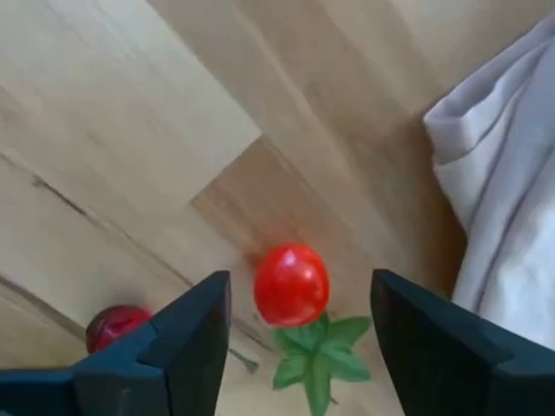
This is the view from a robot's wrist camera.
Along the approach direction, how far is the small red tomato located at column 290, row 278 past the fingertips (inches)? 0.5
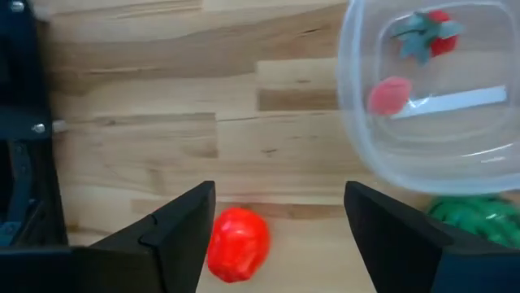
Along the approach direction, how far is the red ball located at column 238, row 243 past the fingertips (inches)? 3.5
